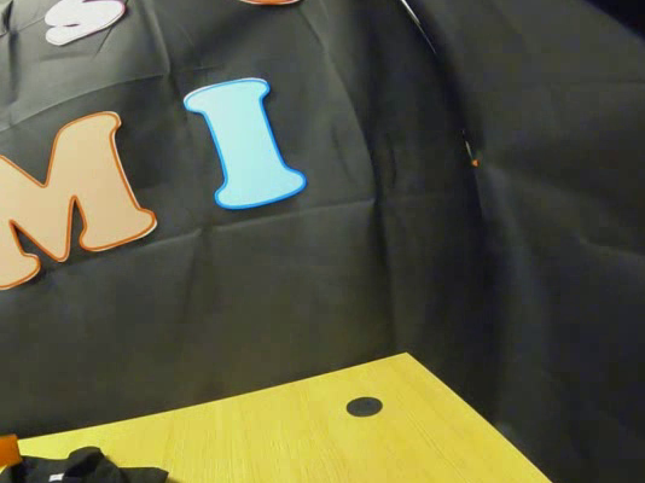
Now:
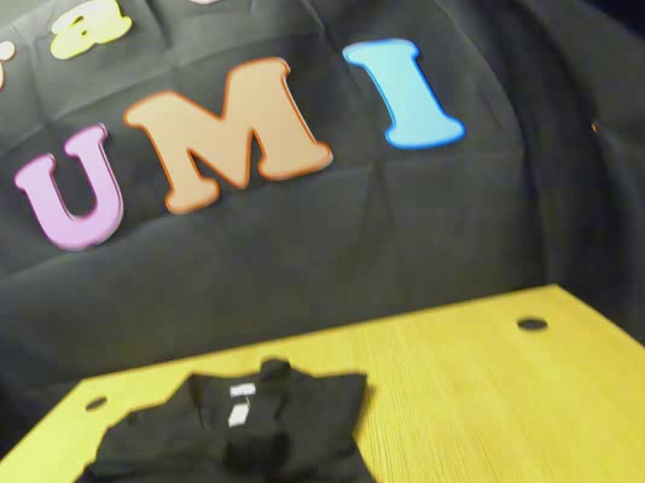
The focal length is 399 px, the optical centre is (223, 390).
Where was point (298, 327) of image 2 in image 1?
[120, 411]
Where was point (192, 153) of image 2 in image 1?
[14, 226]
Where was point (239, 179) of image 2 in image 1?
[60, 252]
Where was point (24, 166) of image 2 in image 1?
out of view
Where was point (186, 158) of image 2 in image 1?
[8, 231]
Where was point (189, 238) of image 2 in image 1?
[14, 315]
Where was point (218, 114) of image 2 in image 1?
[41, 179]
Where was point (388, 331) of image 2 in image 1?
[208, 416]
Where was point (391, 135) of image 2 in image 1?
[222, 195]
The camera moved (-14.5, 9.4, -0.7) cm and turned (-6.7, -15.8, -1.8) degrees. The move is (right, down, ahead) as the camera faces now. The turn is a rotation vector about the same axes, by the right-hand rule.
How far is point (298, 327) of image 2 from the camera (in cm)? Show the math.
In image 1: (120, 411)
Lens distortion: too large to triangulate
Estimated depth ~ 83.6 cm
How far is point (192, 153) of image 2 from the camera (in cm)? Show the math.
In image 1: (14, 226)
Lens distortion: too large to triangulate
Estimated depth ~ 67.7 cm
